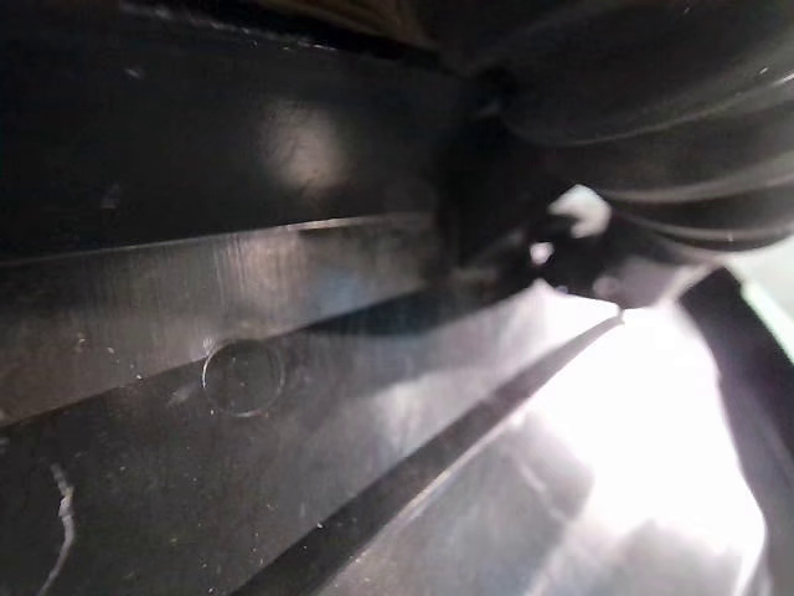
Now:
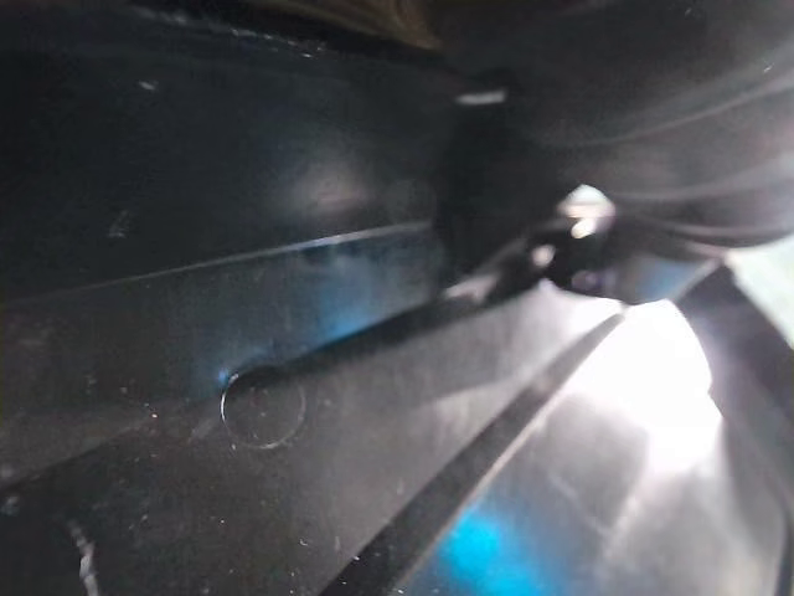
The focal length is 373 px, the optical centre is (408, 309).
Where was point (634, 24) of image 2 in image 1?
on the gripper
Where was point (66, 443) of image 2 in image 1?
on the gripper
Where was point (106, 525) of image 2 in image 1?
on the gripper
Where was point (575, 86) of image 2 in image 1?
on the gripper
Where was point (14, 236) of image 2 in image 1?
on the gripper
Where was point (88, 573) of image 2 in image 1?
on the gripper
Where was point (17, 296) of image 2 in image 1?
on the gripper
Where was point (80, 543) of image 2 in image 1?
on the gripper
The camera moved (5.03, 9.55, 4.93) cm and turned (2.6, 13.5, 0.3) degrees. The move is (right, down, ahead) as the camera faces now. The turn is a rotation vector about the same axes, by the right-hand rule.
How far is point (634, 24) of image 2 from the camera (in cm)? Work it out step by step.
In image 1: it moves with the camera, so can't triangulate
Estimated depth ~ 4.5 cm
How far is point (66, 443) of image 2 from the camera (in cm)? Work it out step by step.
In image 1: it moves with the camera, so can't triangulate
Estimated depth ~ 5.0 cm
